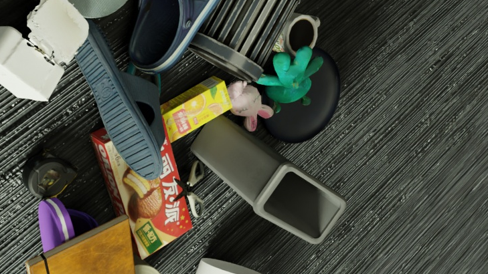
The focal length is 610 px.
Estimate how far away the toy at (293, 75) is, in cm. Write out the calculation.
Opposite edges: (277, 52), (277, 112)
True size parallel to the image plane ~ 10.9 cm
Size in the image = 112 - 52 = 60 px
Distance = focal length * true size / size in the image = 610 * 10.9 / 60 = 110.8 cm
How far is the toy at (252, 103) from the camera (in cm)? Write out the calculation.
Opposite edges: (235, 81), (266, 118)
True size parallel to the image plane ~ 8.9 cm
Size in the image = sqrt((266 - 235)**2 + (118 - 81)**2) = 48 px
Distance = focal length * true size / size in the image = 610 * 8.9 / 48 = 113.1 cm
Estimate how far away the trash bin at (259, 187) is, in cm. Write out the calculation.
Opposite edges: (197, 135), (331, 228)
True size parallel to the image plane ~ 28.7 cm
Size in the image = sqrt((331 - 197)**2 + (228 - 135)**2) = 163 px
Distance = focal length * true size / size in the image = 610 * 28.7 / 163 = 107.4 cm
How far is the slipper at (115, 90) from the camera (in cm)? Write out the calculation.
Opposite edges: (90, 20), (158, 177)
True size parallel to the image plane ~ 25.8 cm
Size in the image = sqrt((158 - 90)**2 + (177 - 20)**2) = 171 px
Distance = focal length * true size / size in the image = 610 * 25.8 / 171 = 92.0 cm
